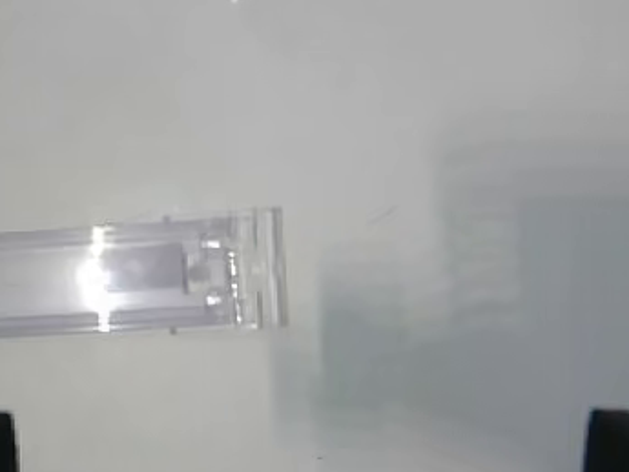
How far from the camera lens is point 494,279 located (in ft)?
0.94

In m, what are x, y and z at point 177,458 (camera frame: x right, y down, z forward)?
(-0.044, 0.072, 0.285)

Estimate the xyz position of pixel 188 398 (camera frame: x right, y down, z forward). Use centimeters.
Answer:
(-4.1, 5.3, 28.6)

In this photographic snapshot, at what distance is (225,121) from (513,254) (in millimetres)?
103

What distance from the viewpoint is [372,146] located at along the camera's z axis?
0.951 feet

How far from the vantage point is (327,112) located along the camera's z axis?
0.953 feet

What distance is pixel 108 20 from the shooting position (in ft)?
0.96

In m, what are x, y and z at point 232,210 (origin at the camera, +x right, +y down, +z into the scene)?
(-0.027, -0.008, 0.289)

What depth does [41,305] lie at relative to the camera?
0.29m

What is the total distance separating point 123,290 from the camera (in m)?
0.29

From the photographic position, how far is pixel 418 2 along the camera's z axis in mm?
292

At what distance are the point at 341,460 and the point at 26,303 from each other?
0.375ft

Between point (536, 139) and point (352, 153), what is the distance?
0.194ft

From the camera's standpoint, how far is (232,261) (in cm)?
28.8

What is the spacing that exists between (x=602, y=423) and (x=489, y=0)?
205mm

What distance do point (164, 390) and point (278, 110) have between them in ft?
0.32

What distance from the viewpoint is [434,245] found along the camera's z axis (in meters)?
0.29

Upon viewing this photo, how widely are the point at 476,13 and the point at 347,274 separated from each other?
93 millimetres
